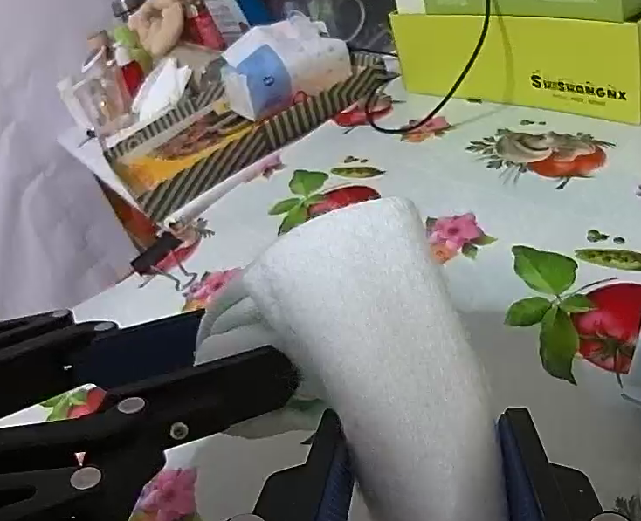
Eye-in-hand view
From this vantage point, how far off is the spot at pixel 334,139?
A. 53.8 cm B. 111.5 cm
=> A
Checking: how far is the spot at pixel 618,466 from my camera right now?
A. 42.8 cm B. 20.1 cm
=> B
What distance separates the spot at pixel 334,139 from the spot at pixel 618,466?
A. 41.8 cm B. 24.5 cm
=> A
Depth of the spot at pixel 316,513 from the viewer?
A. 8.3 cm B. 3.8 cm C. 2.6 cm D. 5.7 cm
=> A
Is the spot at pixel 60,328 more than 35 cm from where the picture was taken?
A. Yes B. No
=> B
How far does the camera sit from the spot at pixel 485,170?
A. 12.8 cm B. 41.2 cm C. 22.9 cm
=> B
